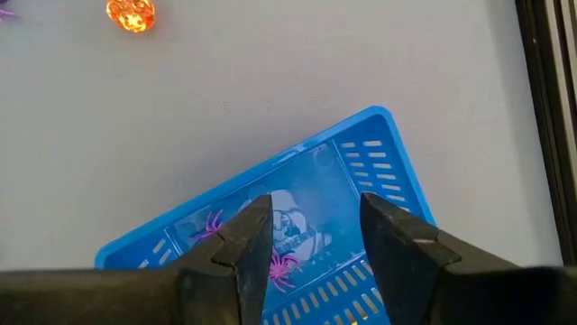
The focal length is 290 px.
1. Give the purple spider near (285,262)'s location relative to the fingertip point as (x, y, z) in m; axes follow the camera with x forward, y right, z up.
[0.089, -0.011, -0.049]
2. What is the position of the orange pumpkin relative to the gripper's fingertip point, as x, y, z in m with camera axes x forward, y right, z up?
[0.049, -0.097, 0.097]
